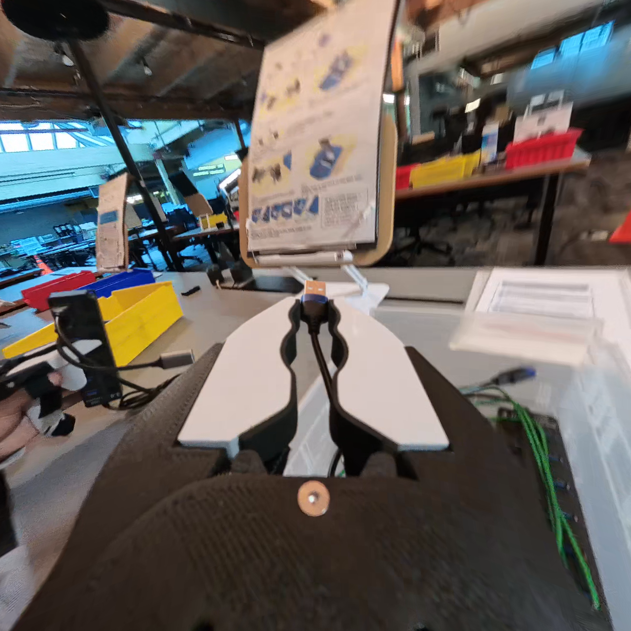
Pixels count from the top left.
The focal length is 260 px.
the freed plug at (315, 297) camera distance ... 12.3 centimetres
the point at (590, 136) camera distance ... 486.5 centimetres
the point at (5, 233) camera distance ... 486.2 centimetres
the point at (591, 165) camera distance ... 463.4 centimetres
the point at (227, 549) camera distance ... 4.4 centimetres
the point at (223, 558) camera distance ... 4.3 centimetres
